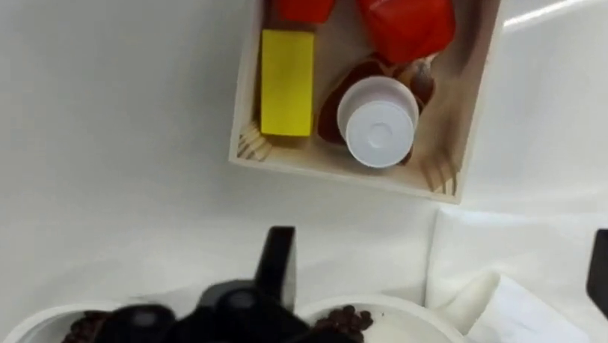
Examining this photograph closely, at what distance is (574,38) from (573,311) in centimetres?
18.8

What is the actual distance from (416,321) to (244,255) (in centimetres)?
13.0

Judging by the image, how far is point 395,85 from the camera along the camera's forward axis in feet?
1.045

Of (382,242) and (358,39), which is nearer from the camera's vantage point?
(358,39)

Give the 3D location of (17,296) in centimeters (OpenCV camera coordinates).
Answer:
(-21.2, 9.3, 41.9)

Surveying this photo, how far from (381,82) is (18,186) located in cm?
26.3

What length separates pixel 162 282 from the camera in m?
0.406

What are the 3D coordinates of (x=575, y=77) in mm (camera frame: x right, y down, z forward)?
(172, -60, 340)

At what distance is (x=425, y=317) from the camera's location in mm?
364

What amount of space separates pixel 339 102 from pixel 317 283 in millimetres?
133

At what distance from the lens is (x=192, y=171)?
0.380 metres

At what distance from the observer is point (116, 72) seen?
36.7cm

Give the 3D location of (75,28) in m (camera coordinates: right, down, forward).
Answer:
(-0.145, -0.091, 0.362)

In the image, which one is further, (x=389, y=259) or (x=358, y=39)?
(x=389, y=259)

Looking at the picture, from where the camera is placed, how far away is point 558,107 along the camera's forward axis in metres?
0.346

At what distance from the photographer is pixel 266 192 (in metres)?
0.380

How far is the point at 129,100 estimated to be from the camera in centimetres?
37.1

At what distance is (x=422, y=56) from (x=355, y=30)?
53 mm

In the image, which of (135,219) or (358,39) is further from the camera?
(135,219)

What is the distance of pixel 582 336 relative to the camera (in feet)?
1.209

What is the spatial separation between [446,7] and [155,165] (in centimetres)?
21.6
